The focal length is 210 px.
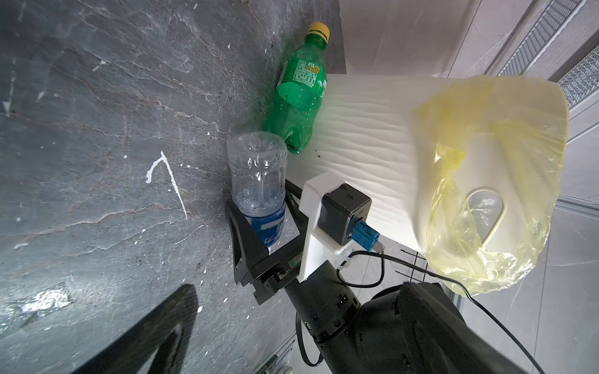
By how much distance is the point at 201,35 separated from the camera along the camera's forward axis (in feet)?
0.562

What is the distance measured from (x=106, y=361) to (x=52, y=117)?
0.403ft

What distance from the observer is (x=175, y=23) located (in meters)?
0.151

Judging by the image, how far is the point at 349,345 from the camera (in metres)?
0.177

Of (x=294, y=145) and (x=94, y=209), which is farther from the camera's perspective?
(x=294, y=145)

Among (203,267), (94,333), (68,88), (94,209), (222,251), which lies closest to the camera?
(68,88)

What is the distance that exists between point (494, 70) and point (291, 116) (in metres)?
0.456

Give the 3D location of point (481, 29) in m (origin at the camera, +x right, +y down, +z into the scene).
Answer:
(0.321, -0.241, 0.366)

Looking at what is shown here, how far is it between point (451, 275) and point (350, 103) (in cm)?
23.8

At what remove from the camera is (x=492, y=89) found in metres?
0.230

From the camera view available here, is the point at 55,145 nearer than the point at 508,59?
Yes

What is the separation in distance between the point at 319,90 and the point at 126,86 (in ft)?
0.630

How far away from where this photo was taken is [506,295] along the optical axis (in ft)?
2.227

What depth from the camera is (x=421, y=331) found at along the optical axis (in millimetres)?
81

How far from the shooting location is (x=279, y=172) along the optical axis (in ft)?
0.707

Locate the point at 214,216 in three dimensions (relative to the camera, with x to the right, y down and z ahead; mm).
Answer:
(-97, 43, 241)

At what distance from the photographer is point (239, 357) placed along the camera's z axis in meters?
0.402

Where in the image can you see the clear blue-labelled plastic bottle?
(257, 168)
